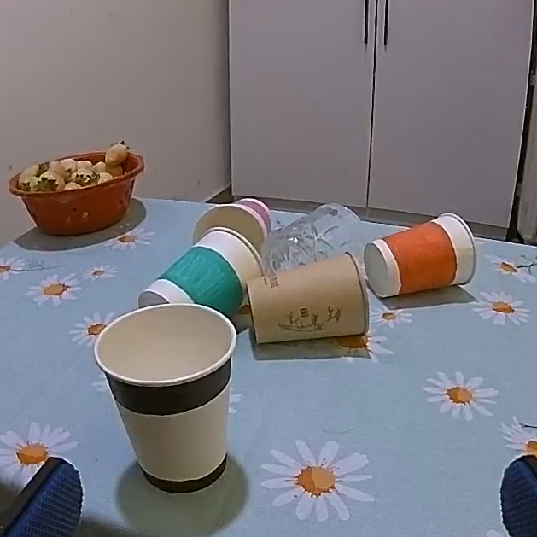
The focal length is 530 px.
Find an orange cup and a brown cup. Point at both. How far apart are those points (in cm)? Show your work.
Orange cup: at (421, 255), depth ≈ 46.7 cm
Brown cup: at (308, 299), depth ≈ 39.6 cm
Offset in the image plane ≈ 11.5 cm
Depth offset = 46.7 - 39.6 = 7.1 cm
Total distance = √(offset in the image plane² + depth offset²) = √(11.5² + 7.1²) = 13.5 cm
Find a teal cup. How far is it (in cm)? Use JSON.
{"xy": [200, 271], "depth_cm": 41.1}
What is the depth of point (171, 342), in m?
0.288
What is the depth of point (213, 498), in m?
0.290
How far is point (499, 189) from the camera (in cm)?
163.1
